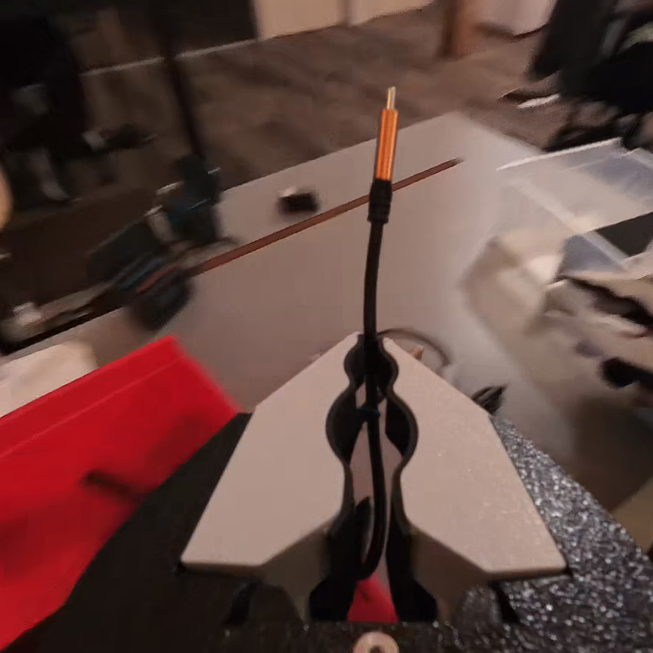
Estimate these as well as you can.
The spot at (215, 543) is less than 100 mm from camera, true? yes
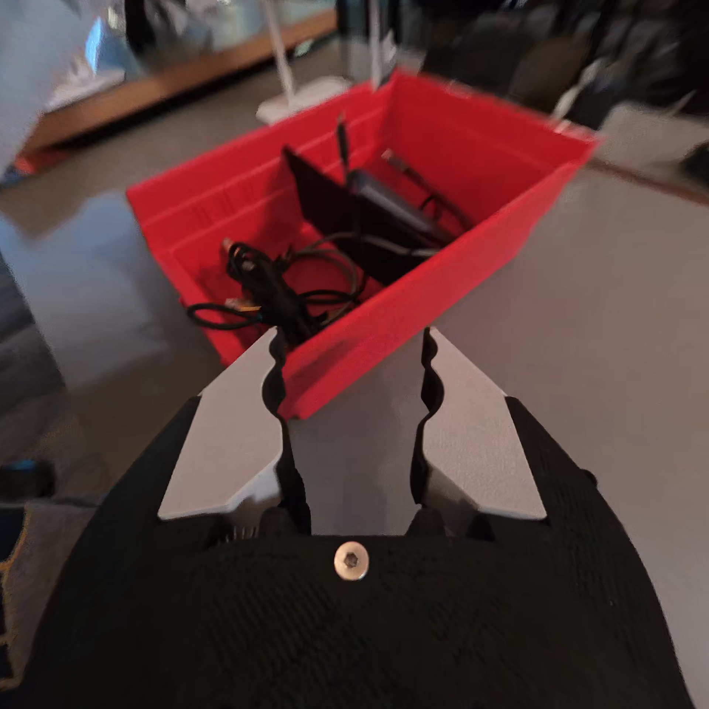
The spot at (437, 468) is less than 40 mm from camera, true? no
